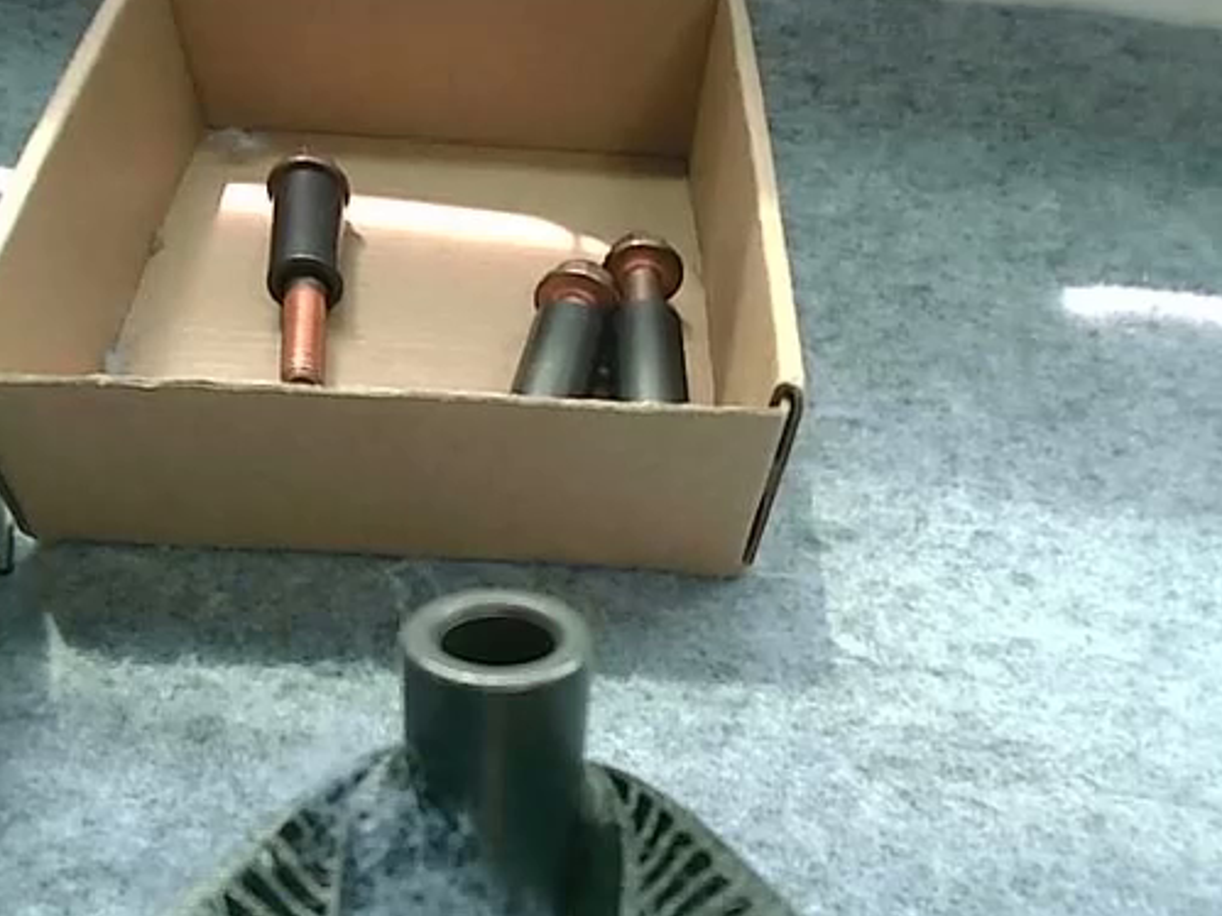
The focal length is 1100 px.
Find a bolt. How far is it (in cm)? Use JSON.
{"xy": [312, 192], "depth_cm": 27.1}
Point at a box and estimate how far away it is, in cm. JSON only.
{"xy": [517, 126], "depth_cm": 31.2}
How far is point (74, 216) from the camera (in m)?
0.23
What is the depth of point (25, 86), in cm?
32.7
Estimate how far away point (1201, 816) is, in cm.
20.6
